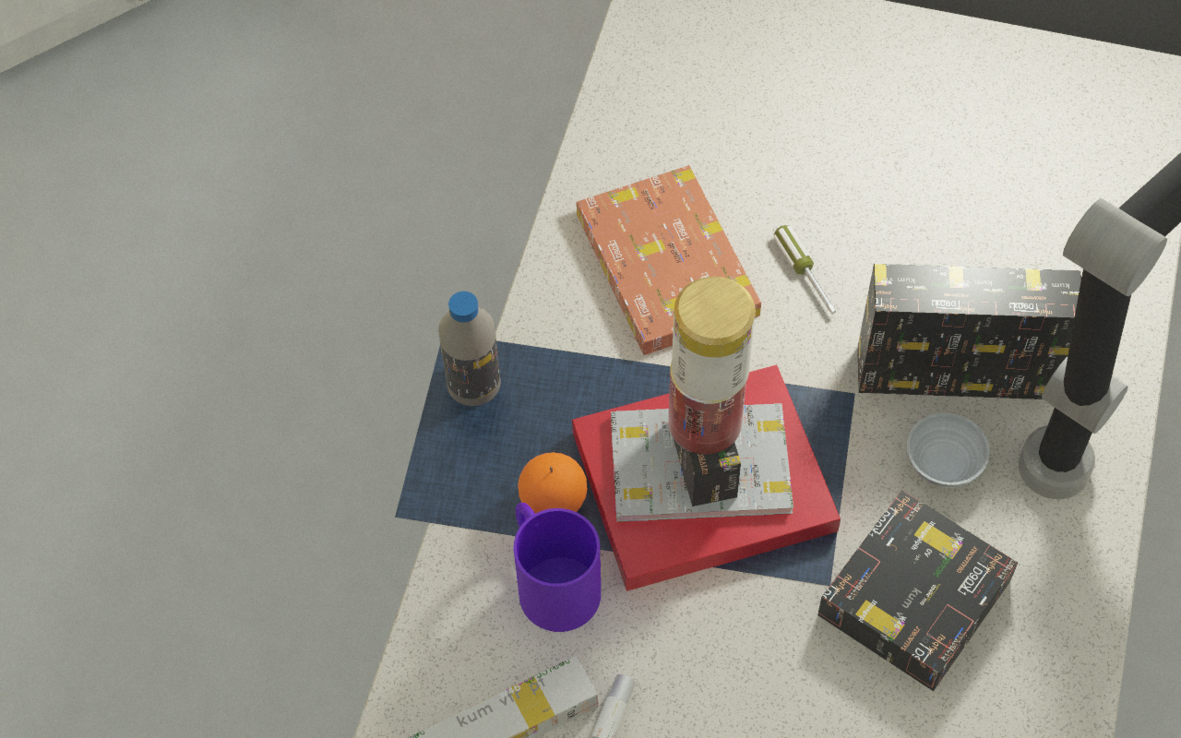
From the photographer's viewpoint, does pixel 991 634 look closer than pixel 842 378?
Yes

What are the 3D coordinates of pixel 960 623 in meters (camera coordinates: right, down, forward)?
(0.366, 0.251, 1.889)

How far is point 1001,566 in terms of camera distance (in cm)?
192.0

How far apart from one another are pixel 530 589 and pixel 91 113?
5.337ft

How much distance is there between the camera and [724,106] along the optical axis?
2291 mm

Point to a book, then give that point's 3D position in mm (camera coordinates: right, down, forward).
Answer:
(662,478), at (75, 113, 1981)

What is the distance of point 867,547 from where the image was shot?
193.4 centimetres

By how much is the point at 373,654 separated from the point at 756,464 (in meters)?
0.87

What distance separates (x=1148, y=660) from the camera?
2630 millimetres

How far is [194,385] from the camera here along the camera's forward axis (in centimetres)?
288.4

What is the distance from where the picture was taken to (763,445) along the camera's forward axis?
78.73 inches

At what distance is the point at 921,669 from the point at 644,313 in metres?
0.50

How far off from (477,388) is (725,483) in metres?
0.30

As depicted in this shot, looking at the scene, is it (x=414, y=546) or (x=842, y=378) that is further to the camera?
(x=414, y=546)

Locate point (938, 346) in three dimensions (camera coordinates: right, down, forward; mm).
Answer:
(363, -24, 1992)

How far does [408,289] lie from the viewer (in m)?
2.97

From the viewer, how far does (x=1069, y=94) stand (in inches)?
90.21

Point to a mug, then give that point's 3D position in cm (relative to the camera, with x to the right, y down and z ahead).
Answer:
(556, 560), at (-3.5, 19.8, 197.9)

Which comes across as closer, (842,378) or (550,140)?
(842,378)
